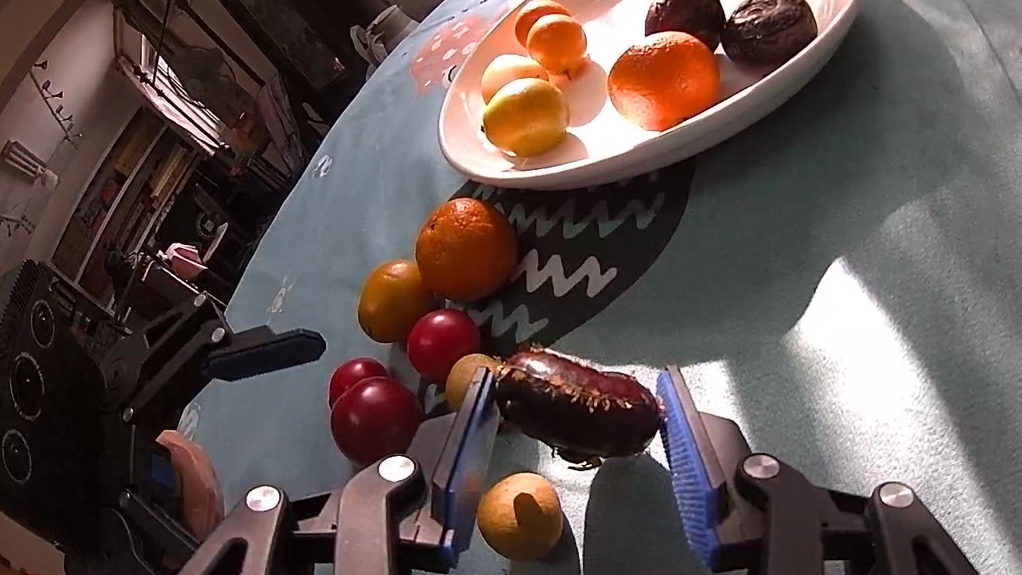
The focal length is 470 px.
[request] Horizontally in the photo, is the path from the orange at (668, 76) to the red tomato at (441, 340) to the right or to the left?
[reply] left
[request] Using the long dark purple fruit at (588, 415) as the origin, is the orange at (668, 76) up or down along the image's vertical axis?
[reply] up
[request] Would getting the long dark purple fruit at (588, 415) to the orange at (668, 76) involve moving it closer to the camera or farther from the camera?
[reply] farther
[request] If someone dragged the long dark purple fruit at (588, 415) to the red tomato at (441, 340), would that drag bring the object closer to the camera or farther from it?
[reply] farther
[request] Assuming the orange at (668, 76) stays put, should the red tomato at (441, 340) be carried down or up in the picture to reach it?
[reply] up
